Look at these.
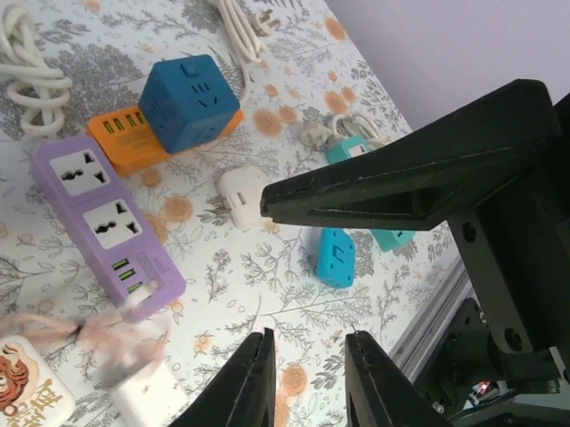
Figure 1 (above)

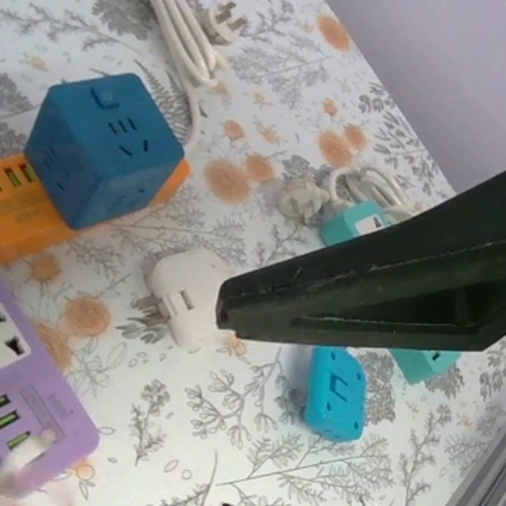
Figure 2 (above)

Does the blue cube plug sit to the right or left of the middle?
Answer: left
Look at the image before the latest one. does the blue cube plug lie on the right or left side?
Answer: left
